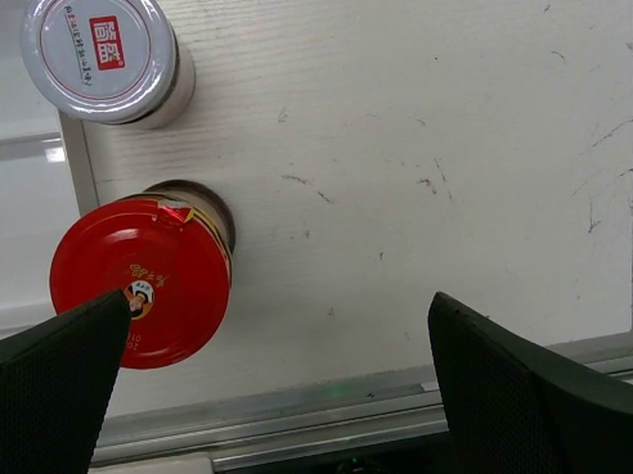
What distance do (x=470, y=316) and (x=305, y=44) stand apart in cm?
23.3

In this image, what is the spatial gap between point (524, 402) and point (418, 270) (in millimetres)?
258

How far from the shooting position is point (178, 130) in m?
0.303

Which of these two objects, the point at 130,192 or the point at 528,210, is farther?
the point at 528,210

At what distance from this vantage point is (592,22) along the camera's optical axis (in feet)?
1.071

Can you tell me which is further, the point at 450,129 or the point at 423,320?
the point at 423,320

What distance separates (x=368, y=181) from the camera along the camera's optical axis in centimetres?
32.5

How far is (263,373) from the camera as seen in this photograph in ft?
1.108

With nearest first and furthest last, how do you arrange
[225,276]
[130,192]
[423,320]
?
[225,276], [130,192], [423,320]

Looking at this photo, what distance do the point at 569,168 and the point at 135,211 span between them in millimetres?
288

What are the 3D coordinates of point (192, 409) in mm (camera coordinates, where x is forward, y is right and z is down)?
(338, -85, 118)

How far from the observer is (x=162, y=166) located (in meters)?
0.306

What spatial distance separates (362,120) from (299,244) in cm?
8.8

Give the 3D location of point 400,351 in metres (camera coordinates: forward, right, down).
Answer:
(0.349, 0.058, 0.079)

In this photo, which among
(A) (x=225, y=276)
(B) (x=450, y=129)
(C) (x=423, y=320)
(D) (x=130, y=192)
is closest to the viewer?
(A) (x=225, y=276)

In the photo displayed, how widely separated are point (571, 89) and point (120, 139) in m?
0.288

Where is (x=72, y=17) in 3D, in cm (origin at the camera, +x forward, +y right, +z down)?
(20.1, -9.9, -8.9)

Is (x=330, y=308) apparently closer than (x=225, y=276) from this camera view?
No

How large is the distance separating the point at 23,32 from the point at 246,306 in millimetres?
196

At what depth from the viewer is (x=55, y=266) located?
0.582ft

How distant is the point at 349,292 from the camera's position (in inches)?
13.25

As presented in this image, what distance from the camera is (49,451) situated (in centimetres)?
10.2

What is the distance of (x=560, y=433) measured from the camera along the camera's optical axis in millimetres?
73
